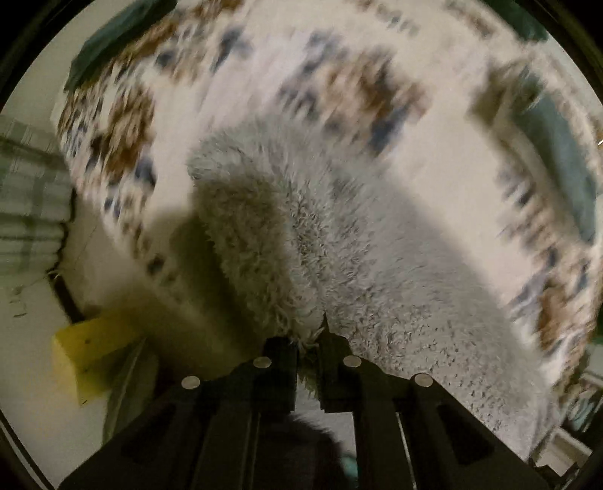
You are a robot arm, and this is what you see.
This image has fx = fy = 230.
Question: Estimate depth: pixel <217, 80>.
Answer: ~21.1cm.

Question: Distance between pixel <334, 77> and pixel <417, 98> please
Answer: ~10.5cm.

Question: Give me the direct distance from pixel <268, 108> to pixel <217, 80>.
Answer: ~8.9cm.

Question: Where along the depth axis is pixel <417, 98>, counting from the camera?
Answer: ~20.8cm.

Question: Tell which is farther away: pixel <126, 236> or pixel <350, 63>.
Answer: Pixel <126, 236>.

